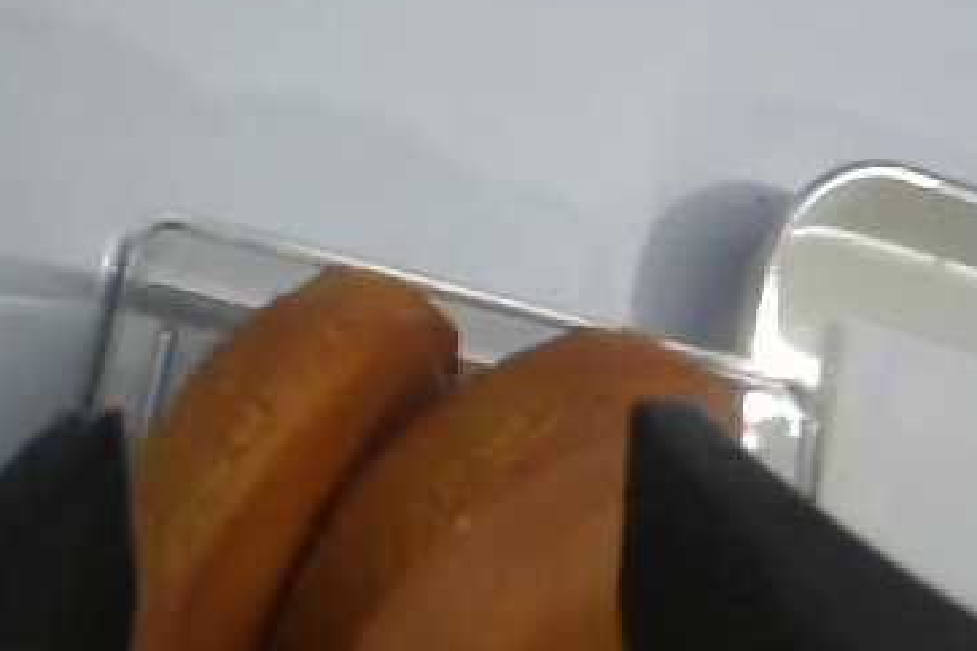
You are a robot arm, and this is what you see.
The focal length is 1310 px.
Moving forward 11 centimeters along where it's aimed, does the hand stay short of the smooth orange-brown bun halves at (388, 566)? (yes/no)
no
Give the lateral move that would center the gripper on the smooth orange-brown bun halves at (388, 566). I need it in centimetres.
0.3 right
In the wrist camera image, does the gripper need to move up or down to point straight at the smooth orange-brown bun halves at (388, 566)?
down
